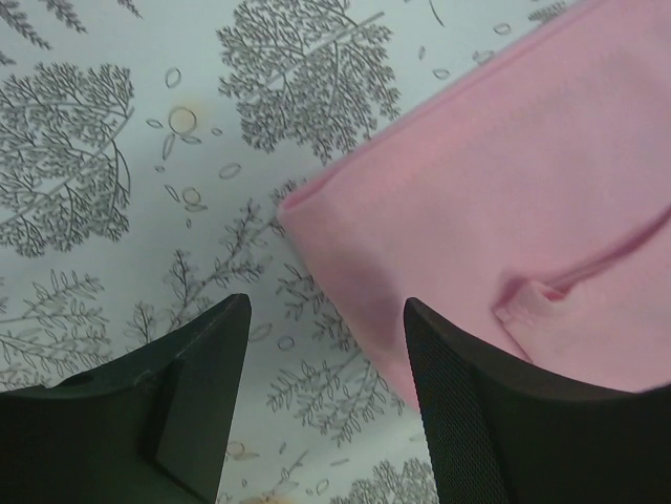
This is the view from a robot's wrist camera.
(1) Is the pink t-shirt at pixel [518, 177] less than 0.05 meters away from the gripper tips or not?
A) No
B) Yes
Solution: A)
